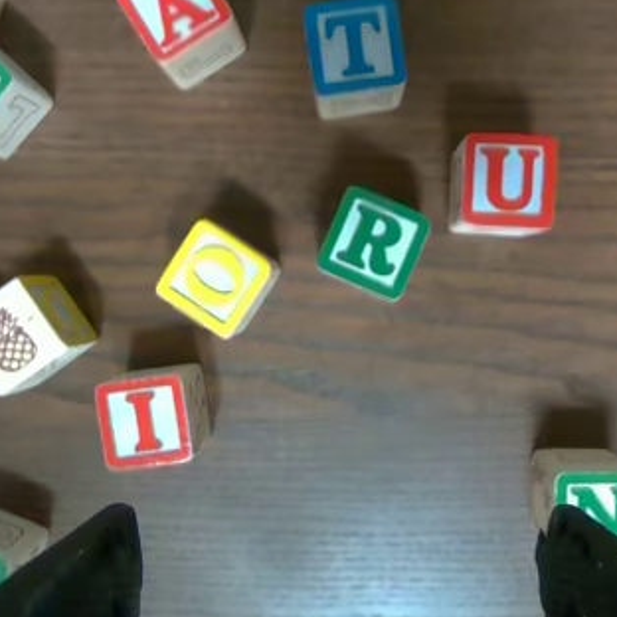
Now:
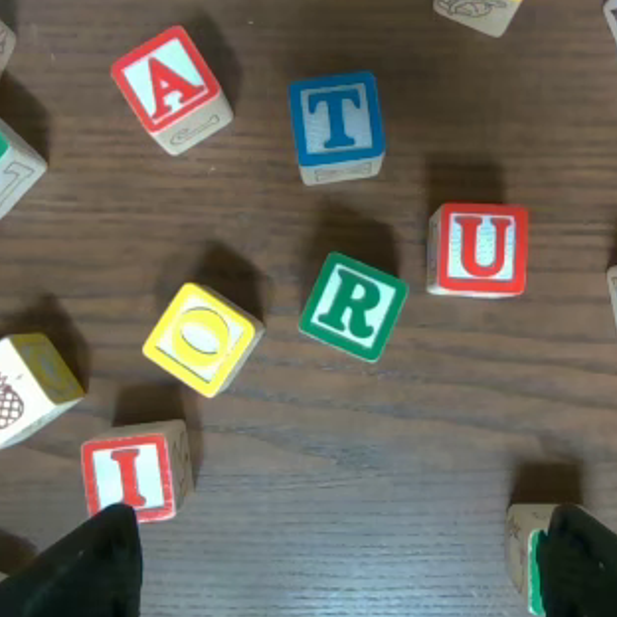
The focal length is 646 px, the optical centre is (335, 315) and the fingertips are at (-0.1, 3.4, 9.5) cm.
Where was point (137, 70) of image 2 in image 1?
out of view
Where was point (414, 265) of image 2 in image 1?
[435, 203]
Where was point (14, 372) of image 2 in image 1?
[25, 314]
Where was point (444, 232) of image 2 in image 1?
[468, 165]
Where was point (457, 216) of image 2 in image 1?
[483, 147]
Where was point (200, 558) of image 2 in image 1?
[218, 503]
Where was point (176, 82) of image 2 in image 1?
[186, 6]
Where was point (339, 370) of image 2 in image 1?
[358, 312]
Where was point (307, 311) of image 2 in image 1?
[325, 248]
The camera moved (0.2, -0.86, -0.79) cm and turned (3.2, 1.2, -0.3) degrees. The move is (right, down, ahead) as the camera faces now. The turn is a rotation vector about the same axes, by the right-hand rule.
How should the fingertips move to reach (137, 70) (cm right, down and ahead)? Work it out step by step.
Match in image 1: out of view, so can't triangulate
Depth ≈ 22.0 cm
Right of the camera = (x − centre x) × depth / focal length = (137 − 335) × 22.0 / 646 = -6.7 cm
Down from the camera = (y − centre y) × depth / focal length = (70 − 315) × 22.0 / 646 = -8.3 cm
From the fingertips = (right, down, depth) − fingertips = (-6.7, -8.3, 22.0) − (-0.1, 3.4, 9.5) = (-6.6, -11.7, 12.5) cm
Between the fingers? no
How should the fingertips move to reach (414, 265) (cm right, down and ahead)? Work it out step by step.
Match in image 1: (435, 203)
Lens distortion: small
Without the rotation = (435, 203) rotated by (-3.2, -1.2, 0.3) degrees = (421, 241)
Disparity in y = 241 − 265 = -24 px
Pixels from centre = 241 − 315 = -74 px
Depth = (focal length × move down − pixels from centre × move ahead) / disparity = (646 × (-0.86) − (-74) × (-0.79)) / (-24) = (-555.56 − 58.46) / (-24) = -614.02 / (-24) = 25.6 cm
Right of the camera = (x − centre x) × depth / focal length = (414 − 335) × 25.6 / 646 = 3.1 cm
Down from the camera = (y − centre y) × depth / focal length = (265 − 315) × 25.6 / 646 = -2.0 cm
From the fingertips = (right, down, depth) − fingertips = (3.1, -2.0, 25.6) − (-0.1, 3.4, 9.5) = (3.2, -5.4, 16.1) cm
Between the fingers? no
